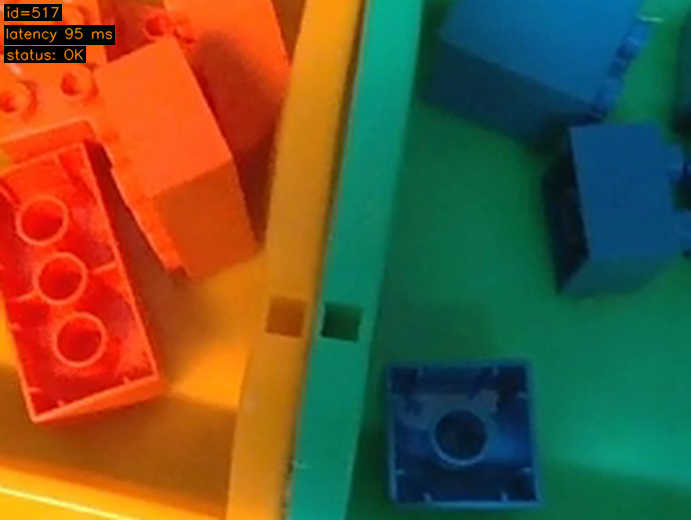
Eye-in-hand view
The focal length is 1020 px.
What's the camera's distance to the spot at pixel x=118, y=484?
About 21.2 centimeters from the camera.
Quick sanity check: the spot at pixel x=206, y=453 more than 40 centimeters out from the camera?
No.
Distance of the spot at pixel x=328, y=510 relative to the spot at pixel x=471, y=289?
It's about 9.0 centimeters.
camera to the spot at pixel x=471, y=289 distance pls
About 25.9 centimeters.
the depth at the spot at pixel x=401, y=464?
I'd say 22.5 centimeters.
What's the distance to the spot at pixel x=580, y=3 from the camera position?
Close to 24.6 centimeters.
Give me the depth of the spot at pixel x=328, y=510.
About 18.5 centimeters.
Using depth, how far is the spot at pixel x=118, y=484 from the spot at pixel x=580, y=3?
Looks like 15.1 centimeters.
